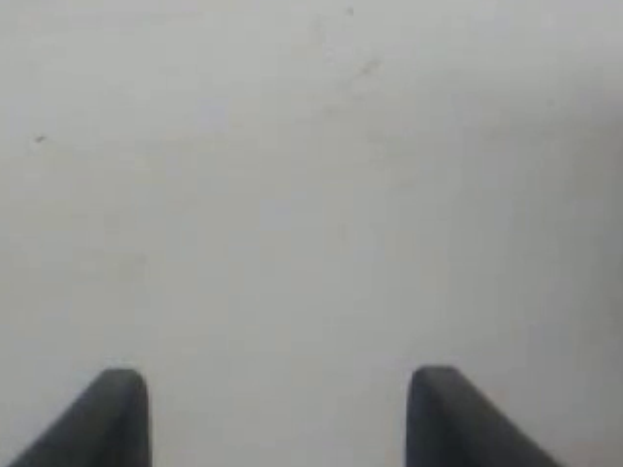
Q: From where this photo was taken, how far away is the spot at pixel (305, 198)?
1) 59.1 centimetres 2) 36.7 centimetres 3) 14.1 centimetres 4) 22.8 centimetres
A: 4)
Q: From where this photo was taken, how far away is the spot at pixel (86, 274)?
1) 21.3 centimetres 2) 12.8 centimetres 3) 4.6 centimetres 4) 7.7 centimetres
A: 1)
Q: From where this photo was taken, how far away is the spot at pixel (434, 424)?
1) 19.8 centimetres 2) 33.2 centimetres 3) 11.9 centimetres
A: 3)
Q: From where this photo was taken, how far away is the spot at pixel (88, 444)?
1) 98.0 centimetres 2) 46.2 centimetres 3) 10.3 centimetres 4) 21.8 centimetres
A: 3)
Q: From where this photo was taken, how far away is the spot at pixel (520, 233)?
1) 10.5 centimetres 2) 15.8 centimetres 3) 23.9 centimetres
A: 3)
